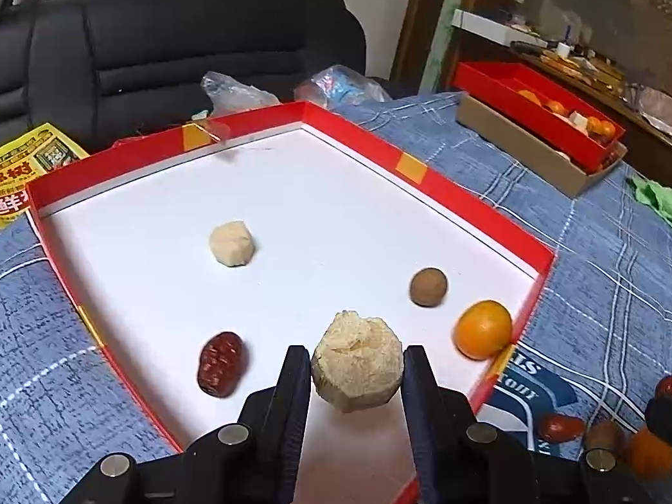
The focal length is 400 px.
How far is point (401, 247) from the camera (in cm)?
26.6
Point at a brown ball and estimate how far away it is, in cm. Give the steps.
Location: (428, 285)
Edges: (428, 267), (428, 306)
Apparent size = 306 - 267 = 39 px
Physical size ≈ 2.3 cm
Depth = focal length · physical size / apparent size = 400 · 2.3 / 39 = 23.6 cm
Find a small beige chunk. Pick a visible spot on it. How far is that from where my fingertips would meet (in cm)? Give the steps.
Where the fingertips would meet: at (347, 361), depth ≈ 13.1 cm
Small beige chunk: at (357, 360), depth ≈ 11.2 cm
Forward = object depth - fingertip depth = 11.2 - 13.1 = -1.9 cm
Right of the fingertips ≈ 0.3 cm
Down from the fingertips ≈ -0.5 cm
Distance = √(forward² + right² + down²) = √((-1.9)² + 0.3² + (-0.5)²) = 2.0 cm
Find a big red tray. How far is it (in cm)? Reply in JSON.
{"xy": [496, 85], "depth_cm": 46.5}
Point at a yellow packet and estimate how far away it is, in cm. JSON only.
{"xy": [40, 145], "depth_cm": 62.1}
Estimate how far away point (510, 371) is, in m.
0.212
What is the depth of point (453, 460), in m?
0.071
